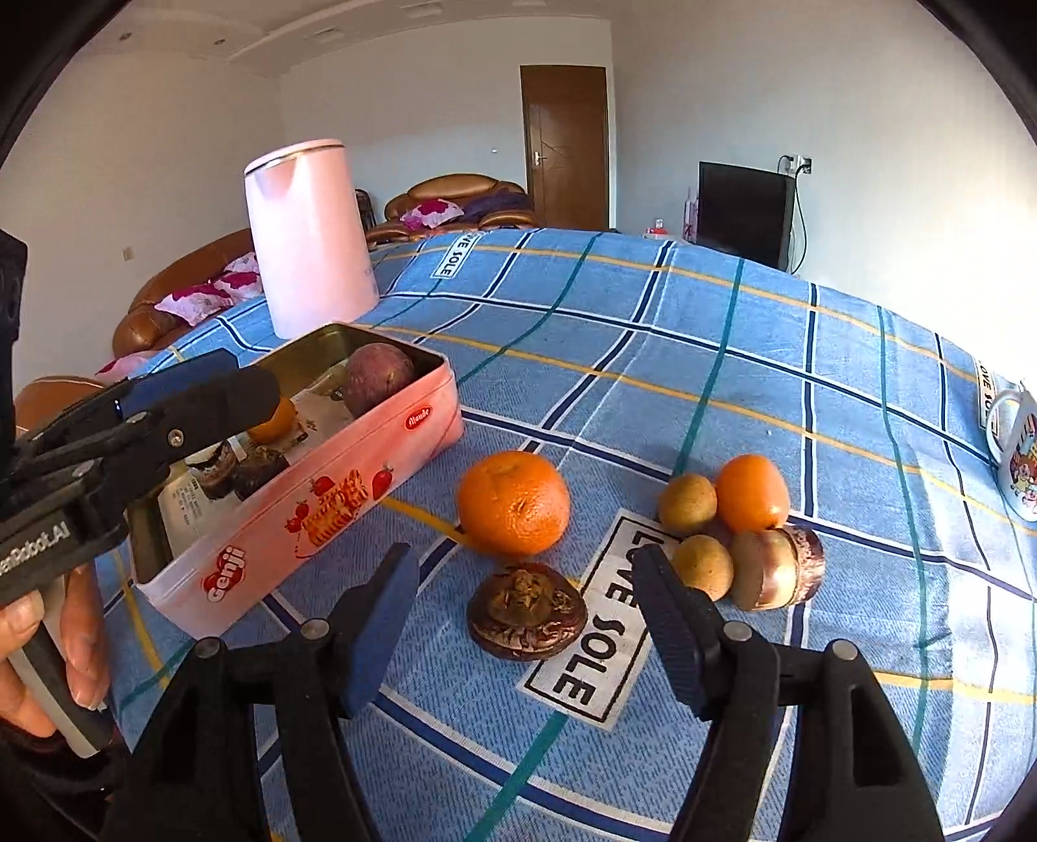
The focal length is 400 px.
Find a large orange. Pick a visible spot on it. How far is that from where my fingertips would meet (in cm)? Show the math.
Where the fingertips would meet: at (526, 556), depth: about 12.9 cm
Large orange: at (512, 498), depth: about 15.1 cm
Ahead = object depth - fingertip depth = 15.1 - 12.9 = 2.2 cm
Right of the fingertips: about -0.5 cm
Down from the fingertips: about -1.7 cm
Straight-line distance = sqrt(ahead^2 + right^2 + down^2) = sqrt(2.2^2 + (-0.5)^2 + (-1.7)^2) = 2.8 cm
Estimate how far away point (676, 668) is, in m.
0.075
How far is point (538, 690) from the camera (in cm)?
12.2
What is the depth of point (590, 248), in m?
0.374
